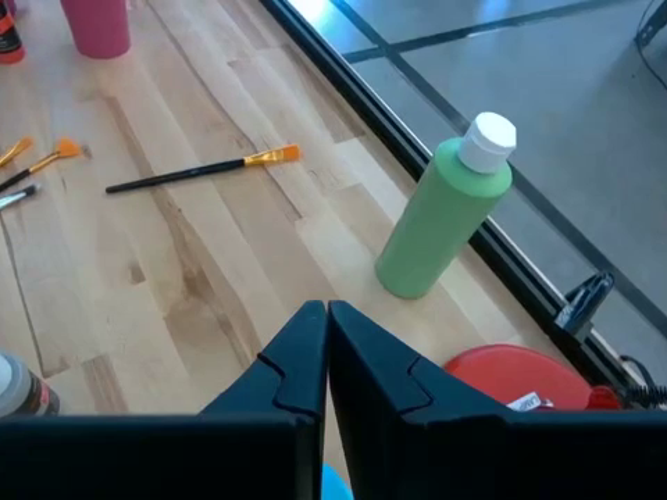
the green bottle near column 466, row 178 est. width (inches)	1.9
